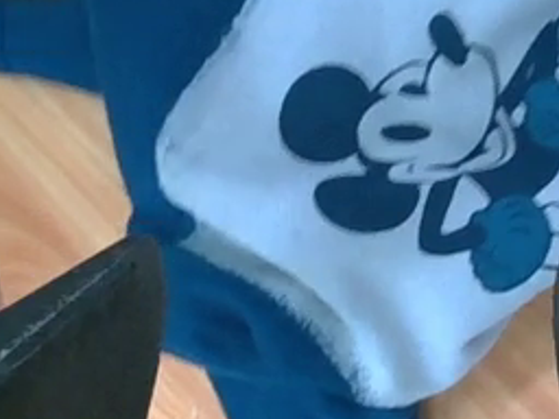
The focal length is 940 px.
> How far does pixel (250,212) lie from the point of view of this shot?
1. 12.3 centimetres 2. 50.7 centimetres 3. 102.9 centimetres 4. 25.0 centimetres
4.
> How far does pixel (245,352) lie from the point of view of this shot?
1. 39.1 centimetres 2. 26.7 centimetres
2.
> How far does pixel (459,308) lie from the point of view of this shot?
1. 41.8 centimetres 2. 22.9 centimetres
2.
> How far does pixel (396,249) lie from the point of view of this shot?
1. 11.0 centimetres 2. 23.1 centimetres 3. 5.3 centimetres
2.
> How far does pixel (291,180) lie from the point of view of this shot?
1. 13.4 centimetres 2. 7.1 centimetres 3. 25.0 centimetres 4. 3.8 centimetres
3.
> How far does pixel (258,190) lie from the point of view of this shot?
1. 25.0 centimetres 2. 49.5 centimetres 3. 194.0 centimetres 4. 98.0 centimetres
1.
